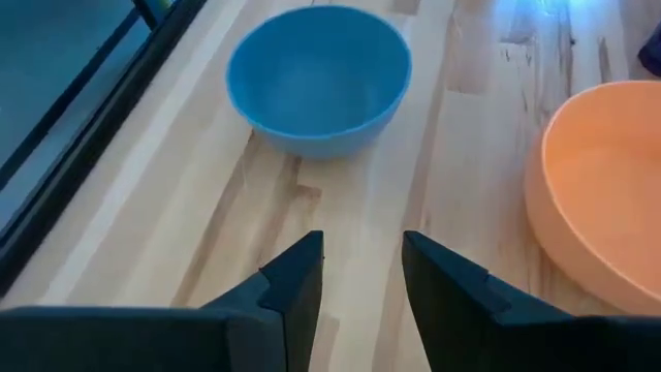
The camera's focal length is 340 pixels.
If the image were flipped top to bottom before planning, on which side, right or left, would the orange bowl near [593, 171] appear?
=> right
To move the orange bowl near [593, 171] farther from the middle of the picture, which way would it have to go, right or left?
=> right
